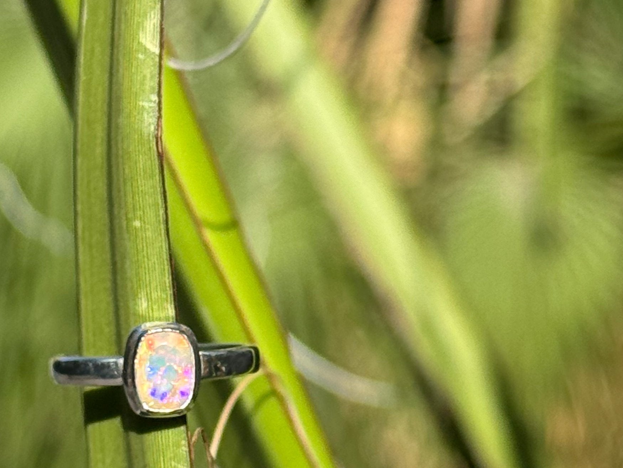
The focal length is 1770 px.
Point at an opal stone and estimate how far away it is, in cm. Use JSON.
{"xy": [164, 371], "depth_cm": 16.7}
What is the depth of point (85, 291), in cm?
17.3
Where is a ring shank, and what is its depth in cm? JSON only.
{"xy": [117, 365], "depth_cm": 16.8}
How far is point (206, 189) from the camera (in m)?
0.20
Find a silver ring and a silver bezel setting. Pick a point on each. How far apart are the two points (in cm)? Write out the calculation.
Silver ring: pixel (159, 368), depth ≈ 16.7 cm
Silver bezel setting: pixel (132, 367), depth ≈ 16.6 cm
Gap in the image plane ≈ 0.2 cm
Depth gap = 16.7 - 16.6 = 0.1 cm
Distance = sqrt(gap in the image plane^2 + depth gap^2) = sqrt(0.2^2 + 0.1^2) = 0.2 cm
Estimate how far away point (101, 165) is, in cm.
16.9
